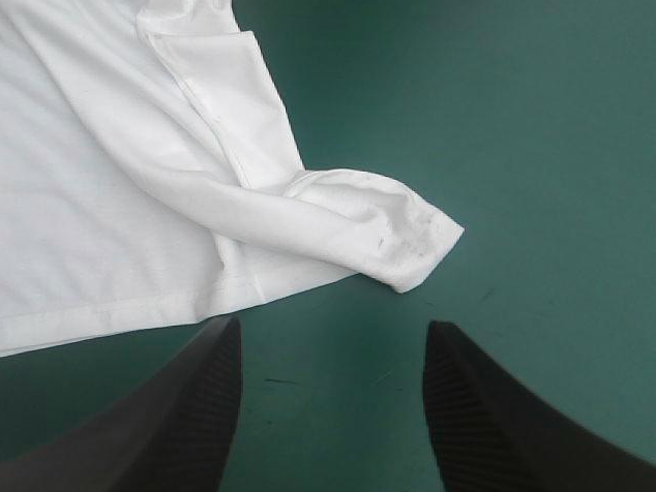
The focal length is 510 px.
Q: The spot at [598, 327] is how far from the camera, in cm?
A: 31.7cm
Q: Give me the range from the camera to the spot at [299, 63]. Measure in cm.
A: 34.9cm
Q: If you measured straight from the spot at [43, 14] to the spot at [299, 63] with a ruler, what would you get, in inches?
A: 7.2in
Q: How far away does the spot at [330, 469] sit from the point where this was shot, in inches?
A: 12.4in
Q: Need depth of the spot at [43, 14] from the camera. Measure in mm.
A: 355mm
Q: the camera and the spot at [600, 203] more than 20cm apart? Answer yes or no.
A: yes
